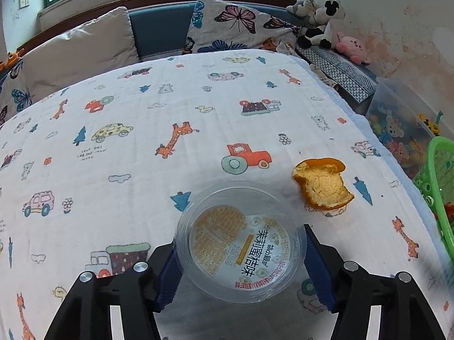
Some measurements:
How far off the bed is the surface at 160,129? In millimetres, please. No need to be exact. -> ~0 mm.
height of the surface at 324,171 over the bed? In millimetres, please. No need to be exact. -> ~16 mm.
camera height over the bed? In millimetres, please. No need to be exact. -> ~134 mm.
